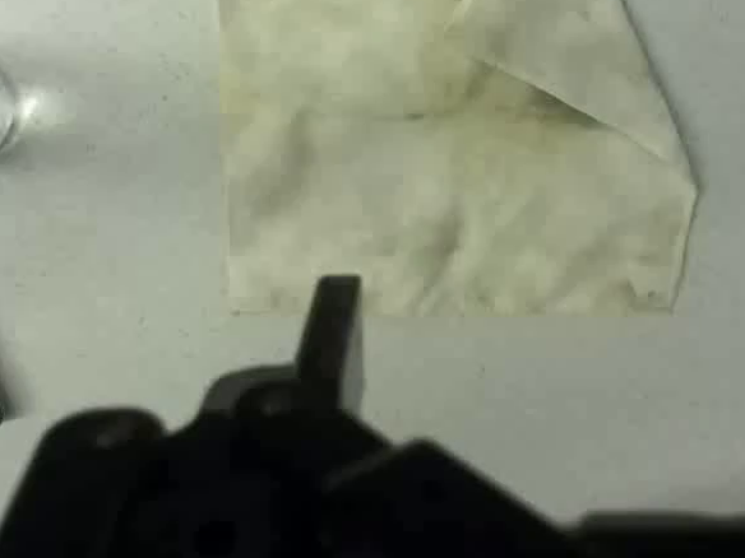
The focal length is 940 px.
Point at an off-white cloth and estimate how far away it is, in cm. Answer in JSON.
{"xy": [459, 167], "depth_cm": 55.6}
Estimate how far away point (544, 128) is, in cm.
54.7
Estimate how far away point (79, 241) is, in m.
0.566
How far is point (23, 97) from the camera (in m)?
0.526
